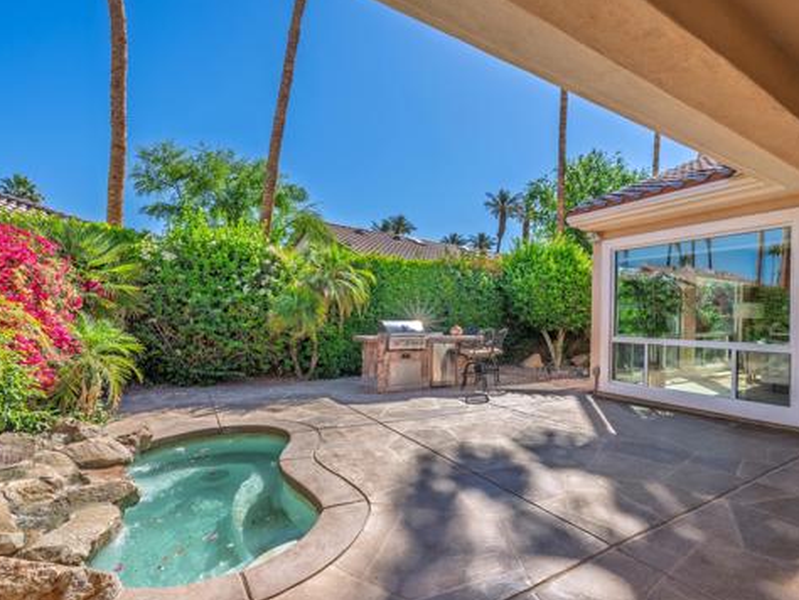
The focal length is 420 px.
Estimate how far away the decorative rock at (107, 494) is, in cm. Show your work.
Edge pixels: (66, 494), (139, 494)
Physical span ≈ 49.3 cm
Apparent span = 139 − 66 = 73 px
Depth = focal length × physical span ÷ apparent span = 420 × 49.3 ÷ 73 = 283.6 cm
